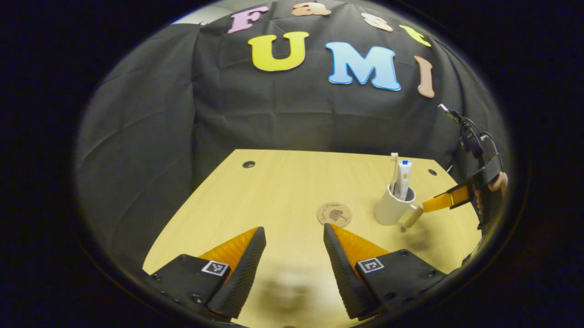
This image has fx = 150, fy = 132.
**what is distance of the white cup at pixel <391, 208> to the camera**
28.2 centimetres

**I'd like the distance from the camera to the round coaster at pixel <334, 213>.**
37.4 centimetres

**what is distance of the spot at pixel <280, 85> to the camera**
70.6 centimetres

**distance camera the bare wooden desktop at pixel <255, 200>**
42.8 centimetres

**Tell me if the spot at pixel <302, 239> is farther away than the spot at pixel <242, 67>.**
no

**Of the two, the spot at pixel <212, 168> and the spot at pixel <309, 262>, which one is farther back?**
the spot at pixel <212, 168>

**What's the depth to the spot at pixel <284, 231>?**
32.7 centimetres

